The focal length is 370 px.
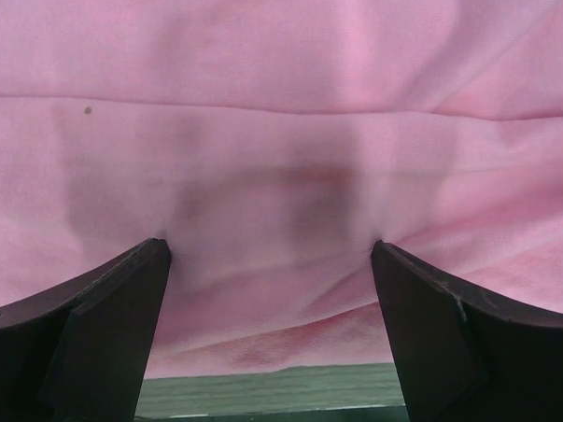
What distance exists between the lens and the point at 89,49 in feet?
0.438

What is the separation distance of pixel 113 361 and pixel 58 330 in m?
0.031

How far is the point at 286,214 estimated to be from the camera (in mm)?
143

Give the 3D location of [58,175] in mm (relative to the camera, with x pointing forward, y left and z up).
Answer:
(138, 85, 14)

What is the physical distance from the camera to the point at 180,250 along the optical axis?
0.477ft

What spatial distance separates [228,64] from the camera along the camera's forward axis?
134 millimetres

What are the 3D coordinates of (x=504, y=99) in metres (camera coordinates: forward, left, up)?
(0.137, -0.084, 0.042)

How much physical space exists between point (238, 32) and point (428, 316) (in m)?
0.113

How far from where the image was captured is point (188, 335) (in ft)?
0.501

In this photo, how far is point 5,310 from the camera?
0.080 meters

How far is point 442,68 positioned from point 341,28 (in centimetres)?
4.0

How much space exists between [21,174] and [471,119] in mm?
171

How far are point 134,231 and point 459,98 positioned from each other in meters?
0.135

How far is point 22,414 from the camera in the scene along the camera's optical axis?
6.8cm

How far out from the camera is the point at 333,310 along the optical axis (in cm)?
15.2

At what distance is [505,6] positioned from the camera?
0.131 metres

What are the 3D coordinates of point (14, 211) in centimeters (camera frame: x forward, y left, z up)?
(13.9, 10.3, 0.0)

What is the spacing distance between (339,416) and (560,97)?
16.1 cm
